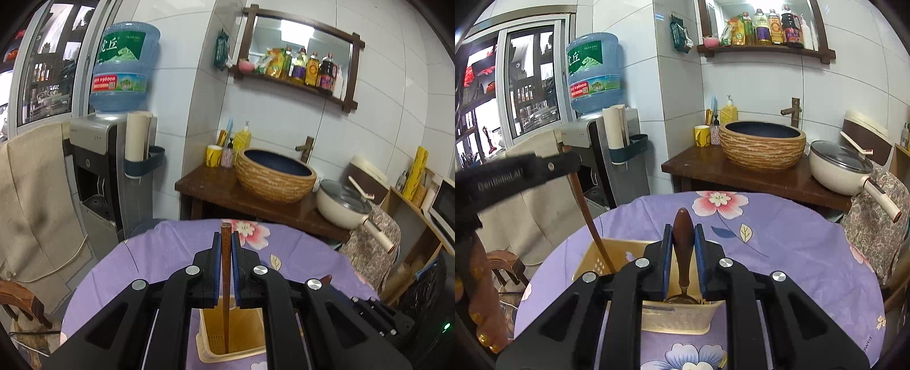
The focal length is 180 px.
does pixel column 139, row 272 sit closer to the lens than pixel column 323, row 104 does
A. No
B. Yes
B. Yes
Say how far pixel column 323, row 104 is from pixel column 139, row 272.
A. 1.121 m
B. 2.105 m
A. 1.121 m
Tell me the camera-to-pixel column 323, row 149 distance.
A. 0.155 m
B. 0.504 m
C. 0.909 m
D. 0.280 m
C. 0.909 m
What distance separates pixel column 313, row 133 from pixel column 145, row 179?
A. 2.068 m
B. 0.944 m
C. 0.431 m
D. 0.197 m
B. 0.944 m
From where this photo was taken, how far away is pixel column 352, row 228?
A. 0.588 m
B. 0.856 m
A. 0.588 m
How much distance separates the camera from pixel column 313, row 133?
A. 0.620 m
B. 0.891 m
B. 0.891 m
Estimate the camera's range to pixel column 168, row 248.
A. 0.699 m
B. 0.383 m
B. 0.383 m
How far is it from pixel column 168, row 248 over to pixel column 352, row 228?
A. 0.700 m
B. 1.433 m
A. 0.700 m
